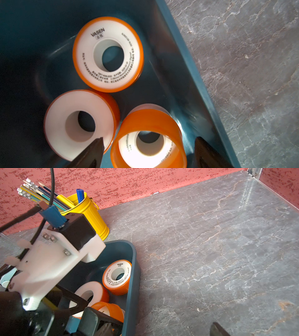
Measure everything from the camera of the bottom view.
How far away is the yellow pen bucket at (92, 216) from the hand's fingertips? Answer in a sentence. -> Right now, the yellow pen bucket at (92, 216) is 35.3 cm from the gripper tips.
